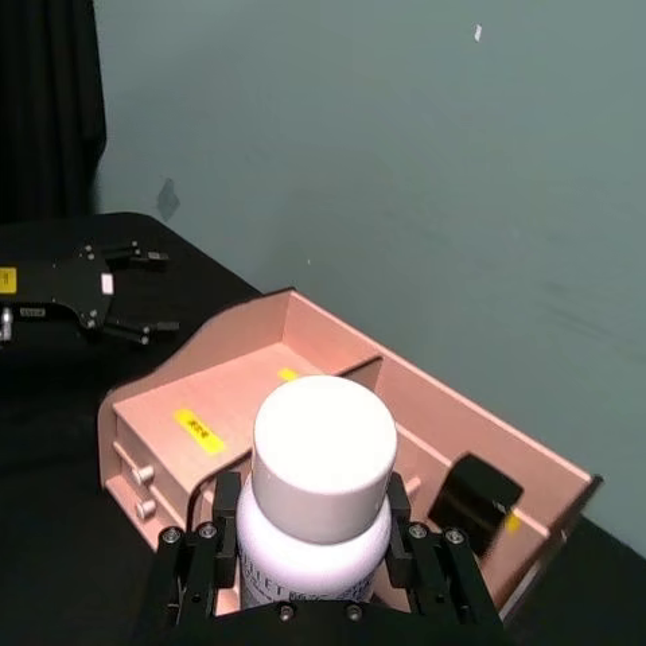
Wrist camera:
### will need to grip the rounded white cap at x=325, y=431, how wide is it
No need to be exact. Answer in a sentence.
For the rounded white cap at x=325, y=431, the width is 3 centimetres.

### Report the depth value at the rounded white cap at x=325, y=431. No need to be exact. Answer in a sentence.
The distance between the lens and the rounded white cap at x=325, y=431 is 12 centimetres.

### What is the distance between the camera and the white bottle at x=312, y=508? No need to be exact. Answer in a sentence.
As far as I can tell, the white bottle at x=312, y=508 is 12 centimetres from the camera.

